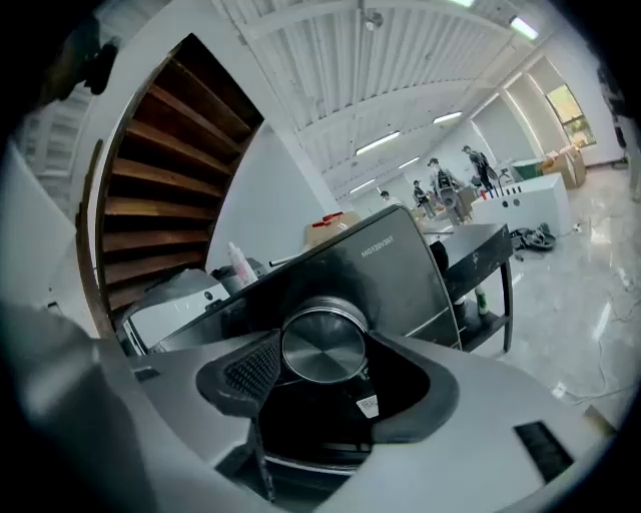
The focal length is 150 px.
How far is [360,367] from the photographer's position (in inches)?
4.10

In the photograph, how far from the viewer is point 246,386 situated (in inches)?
2.55

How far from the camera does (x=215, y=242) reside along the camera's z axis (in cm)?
164.7

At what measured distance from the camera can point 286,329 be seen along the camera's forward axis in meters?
0.107

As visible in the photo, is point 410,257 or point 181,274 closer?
point 410,257

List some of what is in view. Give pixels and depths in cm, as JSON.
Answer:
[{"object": "round brushed-metal dial", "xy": [324, 347], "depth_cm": 10.5}]

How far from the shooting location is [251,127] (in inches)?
53.68

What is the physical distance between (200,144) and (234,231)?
3.266ft

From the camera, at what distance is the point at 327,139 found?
8.305 feet

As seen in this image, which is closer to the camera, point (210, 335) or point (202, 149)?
point (210, 335)

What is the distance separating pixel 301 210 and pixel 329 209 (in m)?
0.344

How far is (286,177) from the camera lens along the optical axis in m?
1.549

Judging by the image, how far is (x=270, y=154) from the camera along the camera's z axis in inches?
59.24

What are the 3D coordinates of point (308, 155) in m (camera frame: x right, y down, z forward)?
(-0.287, -2.125, 2.827)

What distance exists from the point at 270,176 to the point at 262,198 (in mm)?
268

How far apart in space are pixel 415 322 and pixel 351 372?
0.067 meters

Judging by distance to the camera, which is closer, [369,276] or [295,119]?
[369,276]

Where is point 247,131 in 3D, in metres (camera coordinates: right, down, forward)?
(-0.853, -1.429, 1.330)
